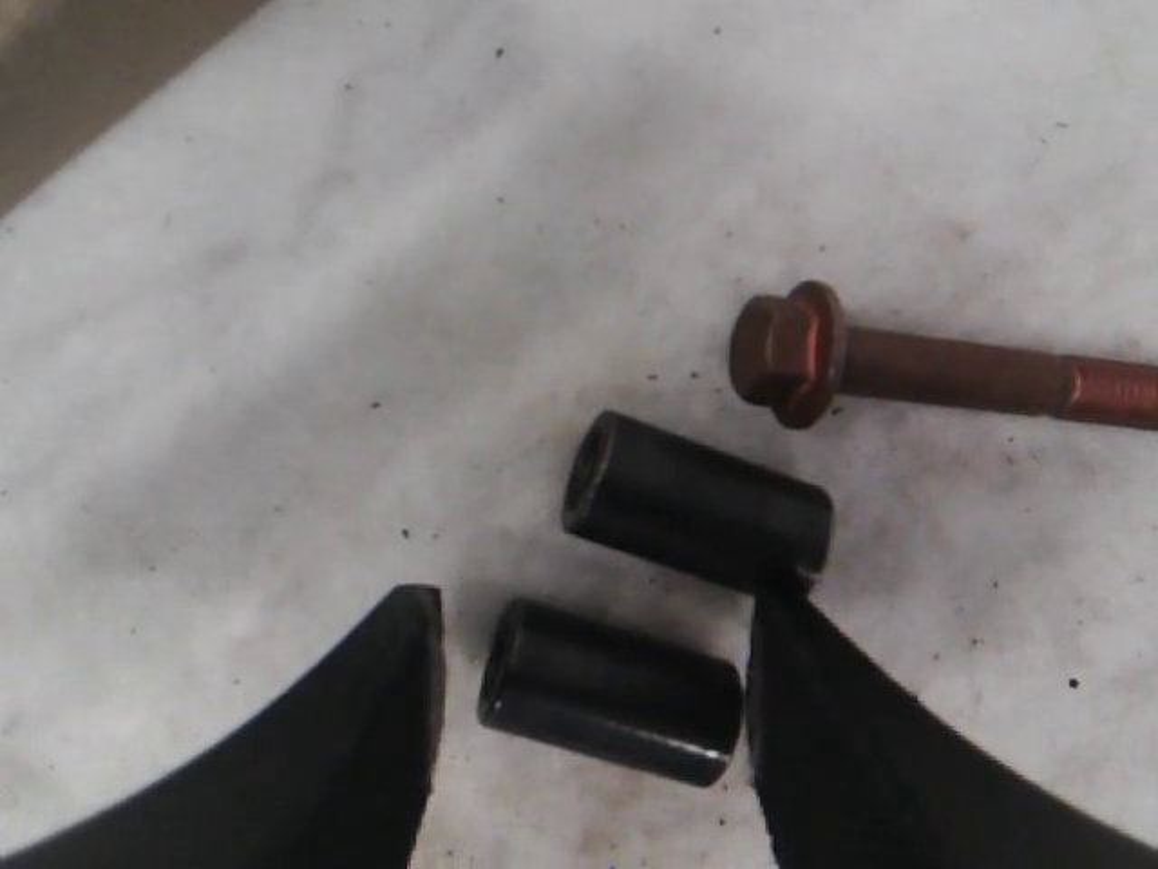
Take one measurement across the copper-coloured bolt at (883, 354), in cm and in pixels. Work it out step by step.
Real span: about 5.1 cm
Edges: (730, 354), (1077, 356)
Span in the image = sqrt((1077 - 730)^2 + (356 - 354)^2) = 347 px
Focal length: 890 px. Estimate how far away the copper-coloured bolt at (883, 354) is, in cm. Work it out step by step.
Distance from the camera = focal length * real span / span in the image = 890 * 5.1 / 347 = 13.1 cm
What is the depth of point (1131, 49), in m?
0.129
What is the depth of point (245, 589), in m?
0.126
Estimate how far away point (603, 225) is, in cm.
12.4
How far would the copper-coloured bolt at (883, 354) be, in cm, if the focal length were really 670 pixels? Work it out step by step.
Distance from the camera = focal length * real span / span in the image = 670 * 5.1 / 347 = 9.8 cm
